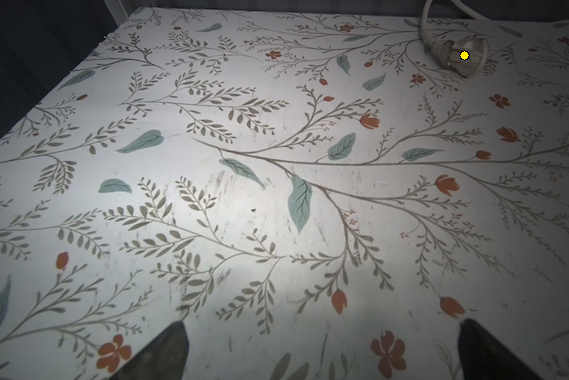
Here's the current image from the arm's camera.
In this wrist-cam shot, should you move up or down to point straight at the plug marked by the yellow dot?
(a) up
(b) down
(a)
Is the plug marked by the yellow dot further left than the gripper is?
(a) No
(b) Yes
(a)
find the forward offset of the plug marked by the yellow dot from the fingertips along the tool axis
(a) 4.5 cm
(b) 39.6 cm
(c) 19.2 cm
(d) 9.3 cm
(c)
